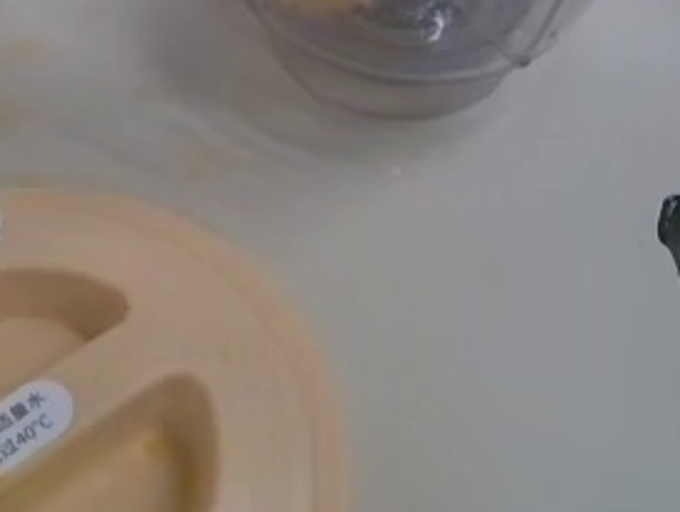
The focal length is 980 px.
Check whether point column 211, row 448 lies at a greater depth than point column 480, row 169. No
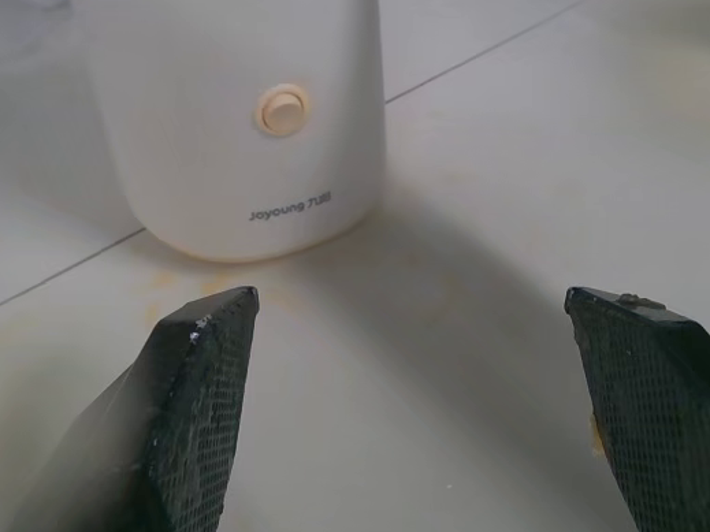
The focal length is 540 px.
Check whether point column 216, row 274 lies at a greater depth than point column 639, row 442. Yes
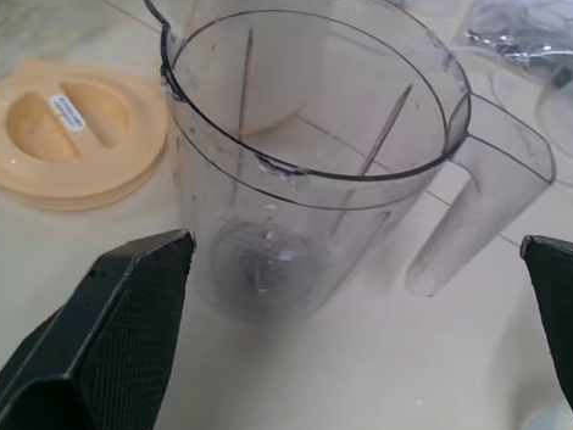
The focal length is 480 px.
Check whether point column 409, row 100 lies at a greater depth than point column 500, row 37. No
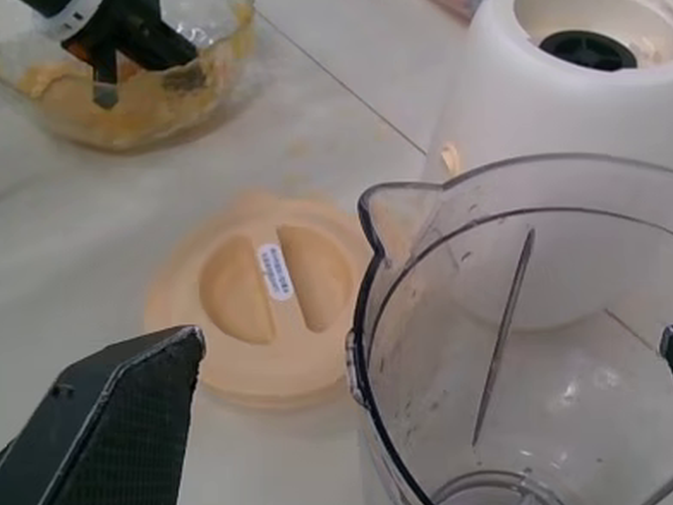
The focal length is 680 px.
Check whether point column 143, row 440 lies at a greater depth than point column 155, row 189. No
